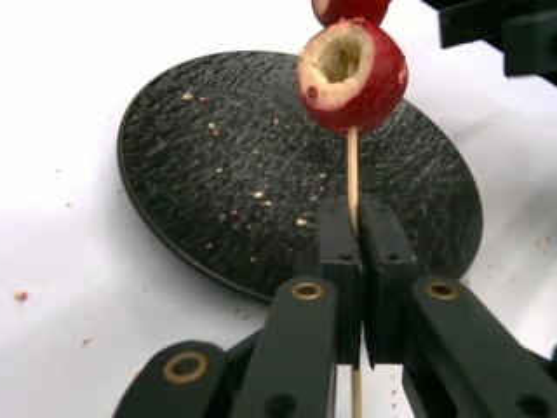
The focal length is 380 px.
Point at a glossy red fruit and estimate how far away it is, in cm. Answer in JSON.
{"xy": [352, 68], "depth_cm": 9.5}
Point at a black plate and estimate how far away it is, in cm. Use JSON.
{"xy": [230, 183], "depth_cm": 19.9}
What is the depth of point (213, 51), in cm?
29.8
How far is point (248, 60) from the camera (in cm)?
26.5
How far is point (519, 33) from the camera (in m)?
0.15
